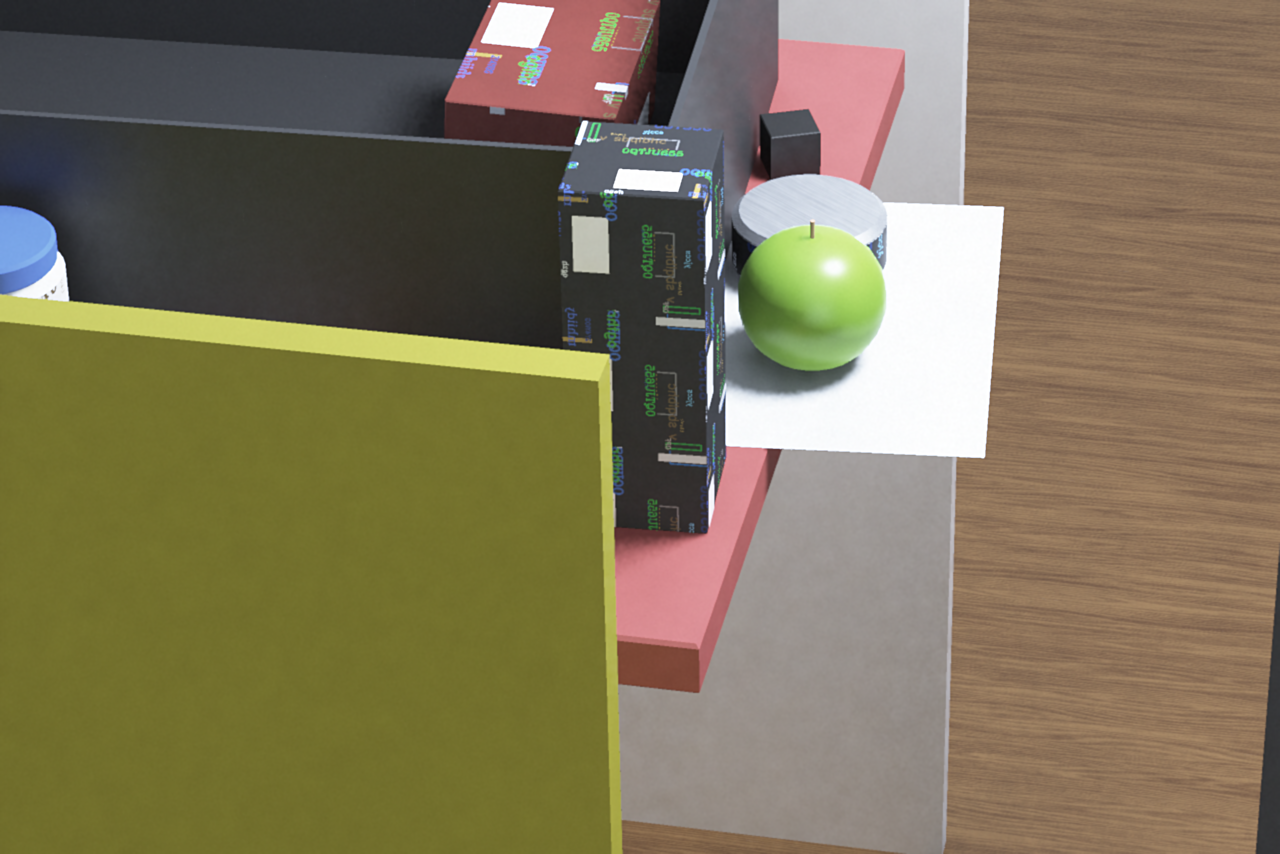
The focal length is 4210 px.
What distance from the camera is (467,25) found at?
249.9 cm

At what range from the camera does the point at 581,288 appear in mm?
2024

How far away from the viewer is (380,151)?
2.091 meters

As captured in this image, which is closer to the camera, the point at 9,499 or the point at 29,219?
the point at 9,499

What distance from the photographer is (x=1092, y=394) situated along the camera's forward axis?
11.849 ft

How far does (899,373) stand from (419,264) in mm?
269

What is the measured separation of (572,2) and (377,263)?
0.337m

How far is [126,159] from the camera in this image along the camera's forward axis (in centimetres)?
211.8

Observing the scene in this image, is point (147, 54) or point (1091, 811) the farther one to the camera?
point (1091, 811)

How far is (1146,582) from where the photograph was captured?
337.5 centimetres

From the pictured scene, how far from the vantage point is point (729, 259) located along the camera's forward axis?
2315mm

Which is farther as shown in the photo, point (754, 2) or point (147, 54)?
point (147, 54)

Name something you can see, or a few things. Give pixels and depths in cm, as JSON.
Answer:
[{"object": "cube", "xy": [790, 144], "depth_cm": 237.6}]

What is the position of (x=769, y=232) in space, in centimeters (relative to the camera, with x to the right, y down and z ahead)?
(7.0, -10.5, 227.0)

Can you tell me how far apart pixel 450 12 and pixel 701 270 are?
0.536 metres

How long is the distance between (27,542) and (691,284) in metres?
0.394

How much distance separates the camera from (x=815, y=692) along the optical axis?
3028mm

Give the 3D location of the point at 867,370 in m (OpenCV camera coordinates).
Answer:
(0.120, -0.030, 2.216)
